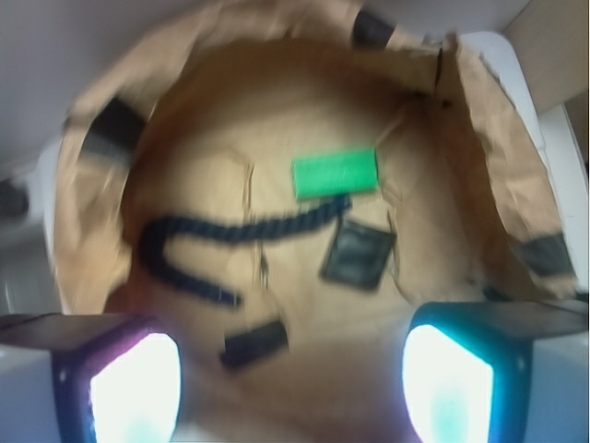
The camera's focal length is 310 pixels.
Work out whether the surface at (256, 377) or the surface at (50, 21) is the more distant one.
the surface at (256, 377)
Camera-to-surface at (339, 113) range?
0.239 meters
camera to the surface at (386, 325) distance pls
0.229 meters
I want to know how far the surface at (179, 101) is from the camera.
0.217 meters
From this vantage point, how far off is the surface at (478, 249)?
0.220 meters
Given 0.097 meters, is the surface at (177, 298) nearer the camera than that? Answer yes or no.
no
